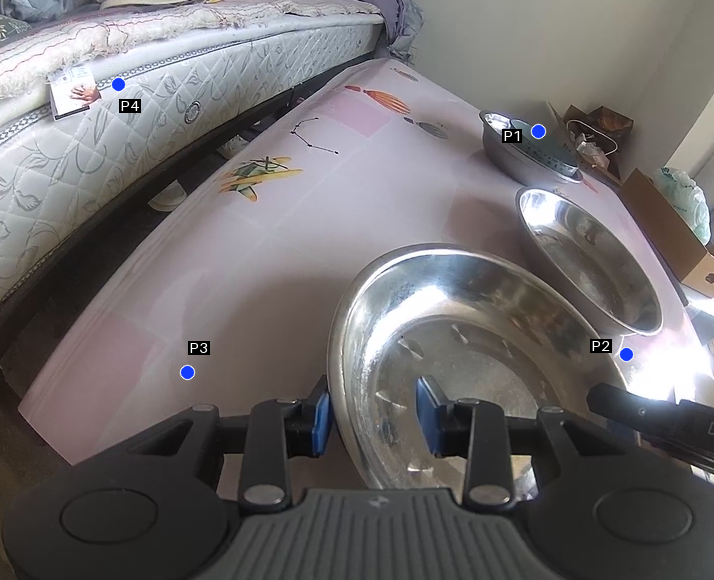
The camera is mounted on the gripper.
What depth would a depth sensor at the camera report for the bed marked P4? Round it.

~38 cm

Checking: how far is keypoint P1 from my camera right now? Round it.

~49 cm

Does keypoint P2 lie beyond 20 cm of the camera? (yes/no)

yes

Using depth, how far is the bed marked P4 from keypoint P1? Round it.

~59 cm

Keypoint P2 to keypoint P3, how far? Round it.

~35 cm

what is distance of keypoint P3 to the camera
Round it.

~16 cm

